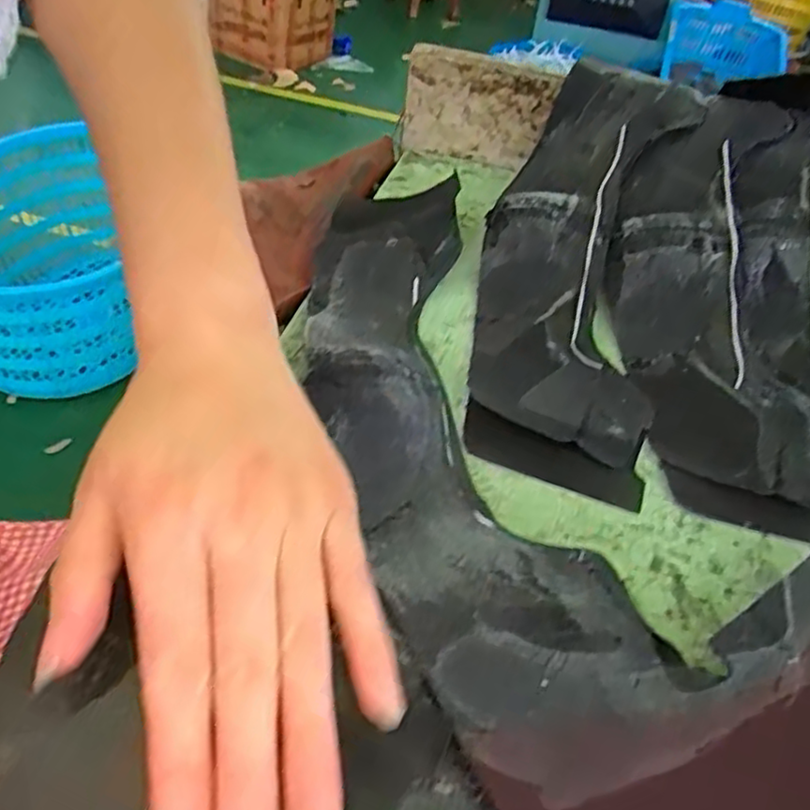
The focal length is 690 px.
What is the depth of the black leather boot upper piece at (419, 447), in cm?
31.8
